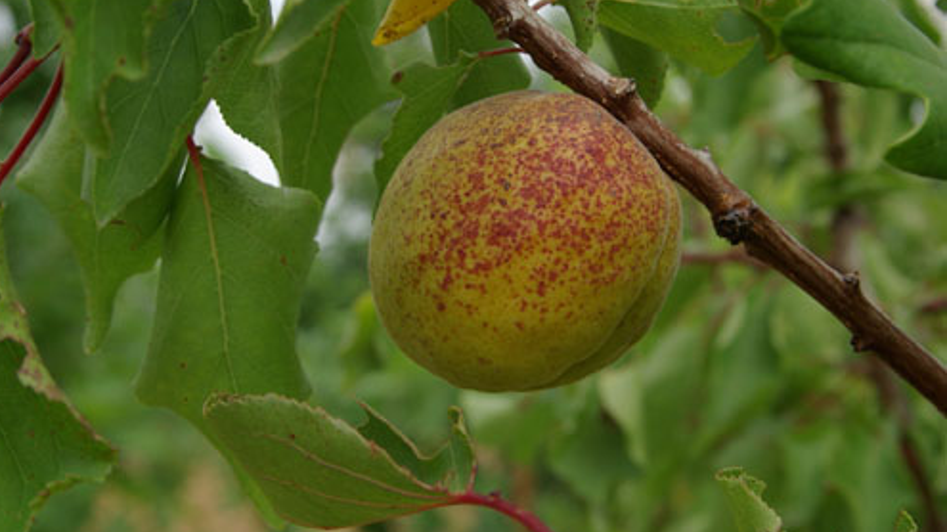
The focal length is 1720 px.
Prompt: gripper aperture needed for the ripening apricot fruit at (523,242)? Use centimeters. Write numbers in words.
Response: four centimetres

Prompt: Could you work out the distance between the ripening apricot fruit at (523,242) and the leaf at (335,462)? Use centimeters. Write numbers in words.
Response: four centimetres

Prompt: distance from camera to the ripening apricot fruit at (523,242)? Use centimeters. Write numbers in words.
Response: twenty-four centimetres

